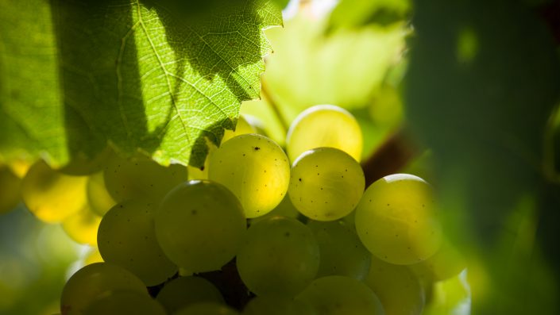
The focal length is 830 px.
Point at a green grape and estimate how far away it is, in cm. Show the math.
Pixel: (200, 225)
Endpoints: (192, 181), (208, 270)
Size in pixels = √((208 − 192)² + (270 − 181)²) = 90 px
Physical size ≈ 1.5 cm
Distance = focal length × physical size ÷ size in pixels = 830 × 1.5 ÷ 90 = 13.8 cm
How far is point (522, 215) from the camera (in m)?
0.12
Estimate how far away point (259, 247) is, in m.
0.14
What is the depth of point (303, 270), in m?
0.14
